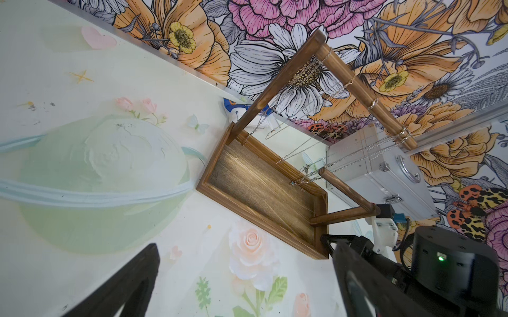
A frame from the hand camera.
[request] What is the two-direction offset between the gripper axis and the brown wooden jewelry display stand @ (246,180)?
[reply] 0.2 inches left; 5.1 inches down.
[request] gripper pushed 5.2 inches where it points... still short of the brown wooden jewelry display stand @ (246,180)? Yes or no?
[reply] Yes.
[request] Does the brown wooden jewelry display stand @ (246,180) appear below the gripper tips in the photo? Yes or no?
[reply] No.
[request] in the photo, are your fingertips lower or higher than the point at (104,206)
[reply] Lower.
